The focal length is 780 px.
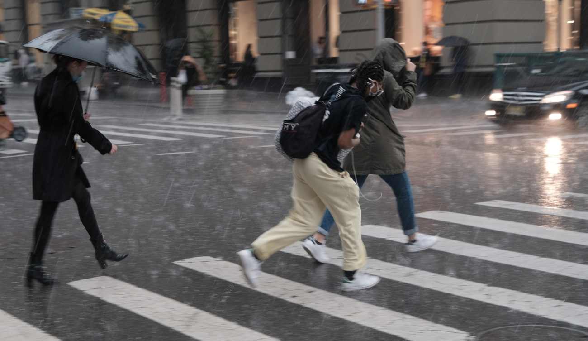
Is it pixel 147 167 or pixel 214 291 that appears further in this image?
pixel 147 167

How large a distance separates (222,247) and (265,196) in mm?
2555

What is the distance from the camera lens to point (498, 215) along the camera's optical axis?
779cm

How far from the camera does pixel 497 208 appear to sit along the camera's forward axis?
8188 millimetres

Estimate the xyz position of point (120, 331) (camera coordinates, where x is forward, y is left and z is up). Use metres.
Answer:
(4.48, 0.99, -0.92)

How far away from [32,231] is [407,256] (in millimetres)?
3556

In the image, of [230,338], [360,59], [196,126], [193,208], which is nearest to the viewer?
[230,338]

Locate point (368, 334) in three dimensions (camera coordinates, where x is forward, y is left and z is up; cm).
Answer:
(437, -41, -91)

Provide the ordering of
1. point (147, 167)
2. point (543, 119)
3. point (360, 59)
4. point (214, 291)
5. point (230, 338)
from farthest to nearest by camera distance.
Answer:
point (360, 59) > point (543, 119) > point (147, 167) > point (214, 291) > point (230, 338)

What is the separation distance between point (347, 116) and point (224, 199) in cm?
415

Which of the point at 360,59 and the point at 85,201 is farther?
the point at 360,59

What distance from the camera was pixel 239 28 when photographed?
3194cm

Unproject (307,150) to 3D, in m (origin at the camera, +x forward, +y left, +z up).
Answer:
(5.04, -0.09, 0.13)

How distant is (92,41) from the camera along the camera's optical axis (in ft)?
17.8

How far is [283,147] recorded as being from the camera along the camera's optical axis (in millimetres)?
5109

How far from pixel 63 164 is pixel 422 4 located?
22.1 metres

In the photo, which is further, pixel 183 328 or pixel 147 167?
pixel 147 167

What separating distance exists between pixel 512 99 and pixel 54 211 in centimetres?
1270

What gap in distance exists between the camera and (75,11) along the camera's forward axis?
3344cm

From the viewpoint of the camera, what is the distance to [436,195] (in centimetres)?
902

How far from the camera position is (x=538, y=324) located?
14.8 ft

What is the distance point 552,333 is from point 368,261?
1.94 m

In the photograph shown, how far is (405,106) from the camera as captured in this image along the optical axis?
5887mm
